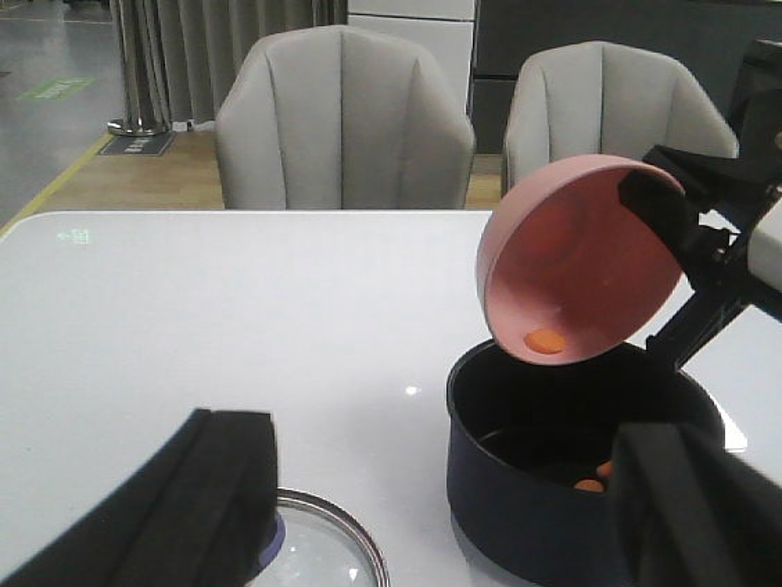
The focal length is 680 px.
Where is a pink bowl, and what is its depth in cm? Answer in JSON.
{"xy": [571, 267], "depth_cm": 43.2}
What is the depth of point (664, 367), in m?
0.34
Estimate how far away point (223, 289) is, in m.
0.70
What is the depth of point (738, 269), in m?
0.33
